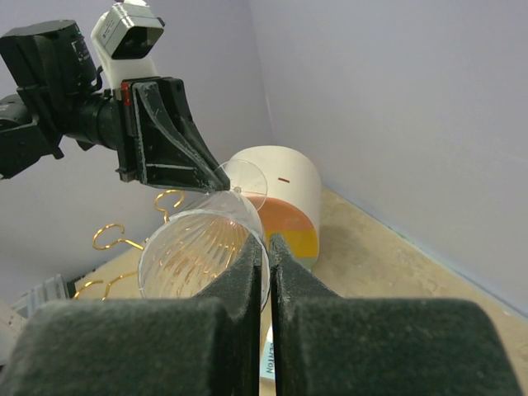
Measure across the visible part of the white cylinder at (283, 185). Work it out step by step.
Physical size ~ 25.2 cm
Edges: (266, 146), (316, 258)
Size in pixels = sqrt((316 - 266)**2 + (258 - 146)**2) = 123 px
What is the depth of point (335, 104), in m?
0.751
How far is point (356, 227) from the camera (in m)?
0.808
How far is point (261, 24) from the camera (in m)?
0.818
